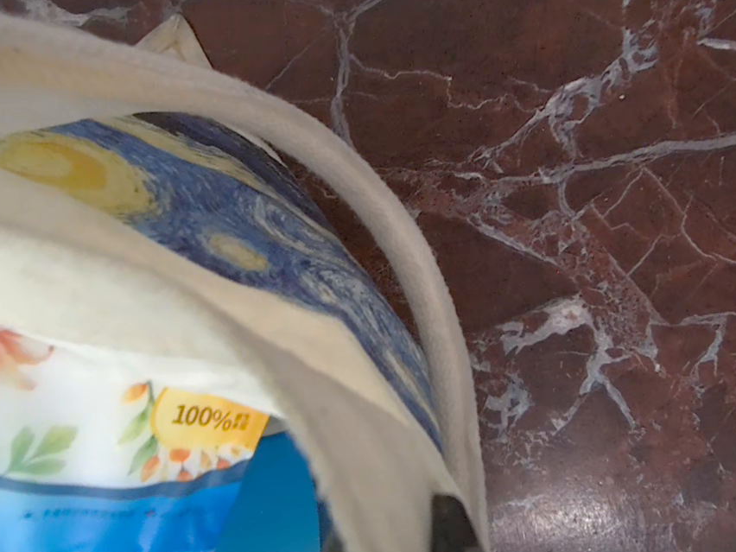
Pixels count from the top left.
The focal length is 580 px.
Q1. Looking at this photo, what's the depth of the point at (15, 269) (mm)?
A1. 76 mm

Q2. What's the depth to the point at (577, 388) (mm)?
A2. 335 mm

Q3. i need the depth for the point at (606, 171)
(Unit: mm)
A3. 310 mm

